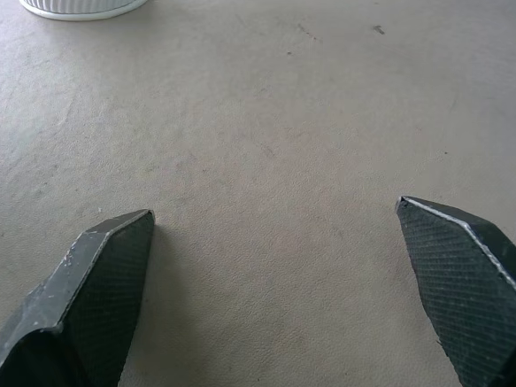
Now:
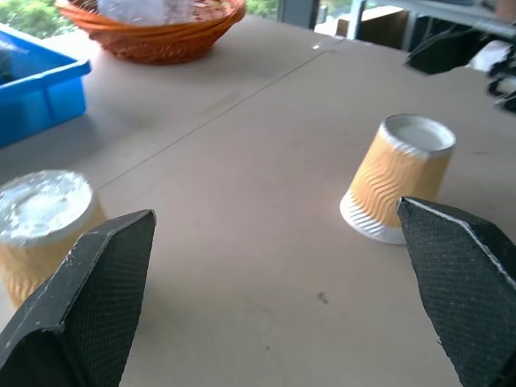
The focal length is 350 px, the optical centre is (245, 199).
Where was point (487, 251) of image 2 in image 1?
on the gripper
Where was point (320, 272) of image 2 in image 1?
[381, 15]
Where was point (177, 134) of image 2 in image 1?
out of view
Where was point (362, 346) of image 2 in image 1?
[415, 77]
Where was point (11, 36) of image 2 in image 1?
out of view
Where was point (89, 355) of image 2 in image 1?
on the gripper
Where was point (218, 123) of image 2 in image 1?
out of view
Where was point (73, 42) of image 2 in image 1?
out of view
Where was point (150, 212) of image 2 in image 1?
on the gripper
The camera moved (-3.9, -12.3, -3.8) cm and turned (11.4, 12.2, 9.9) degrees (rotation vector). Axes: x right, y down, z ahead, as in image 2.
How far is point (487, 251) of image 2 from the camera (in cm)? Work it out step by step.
Match in image 1: it moves with the camera, so can't triangulate
Estimated depth ≈ 6.7 cm
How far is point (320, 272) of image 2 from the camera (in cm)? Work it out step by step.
Match in image 1: (381, 15)
Lens distortion: small
Without the rotation = (381, 15) rotated by (-11.4, -12.2, -9.9) degrees = (270, 91)
Disparity in y = 91 - 272 = -181 px
Pixels from centre = 91 - 199 = -108 px
Depth = (focal length × move down - pixels from centre × move ahead) / disparity = (350 × (-12.3) - (-108) × (-3.8)) / (-181) = (-4305 - 410.4) / (-181) = -4715.4 / (-181) = 26.1 cm
